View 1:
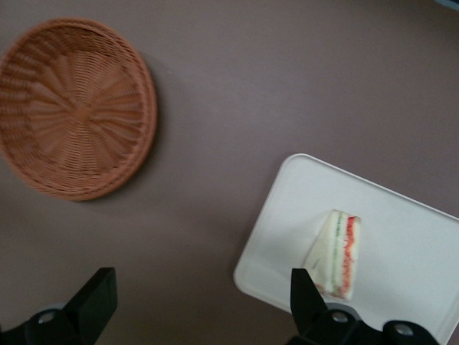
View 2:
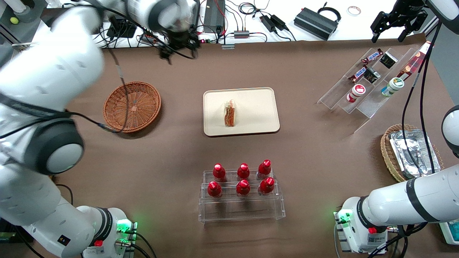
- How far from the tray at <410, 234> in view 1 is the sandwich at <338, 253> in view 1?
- I'd say 4.9 inches.
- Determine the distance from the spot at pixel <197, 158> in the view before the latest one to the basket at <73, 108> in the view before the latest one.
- My estimate is 9.4 inches.
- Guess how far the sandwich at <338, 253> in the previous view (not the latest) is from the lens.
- That's 19.7 inches.
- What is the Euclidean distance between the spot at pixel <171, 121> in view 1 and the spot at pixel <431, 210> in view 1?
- Close to 18.2 inches.
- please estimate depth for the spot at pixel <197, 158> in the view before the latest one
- Roughly 20.6 inches.
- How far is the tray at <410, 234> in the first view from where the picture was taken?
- About 19.5 inches from the camera.
